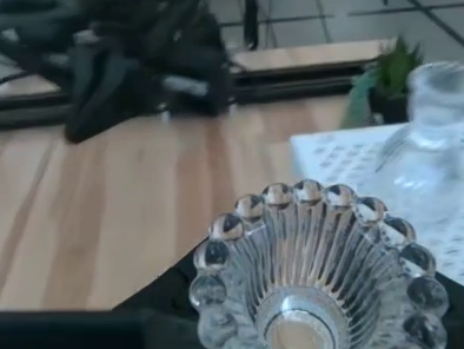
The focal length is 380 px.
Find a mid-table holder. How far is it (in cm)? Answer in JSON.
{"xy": [319, 302], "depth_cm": 8.9}
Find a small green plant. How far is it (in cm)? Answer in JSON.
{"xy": [398, 61], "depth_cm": 49.1}
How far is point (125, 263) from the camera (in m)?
0.41
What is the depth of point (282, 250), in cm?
8.8
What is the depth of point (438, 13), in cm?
285.5
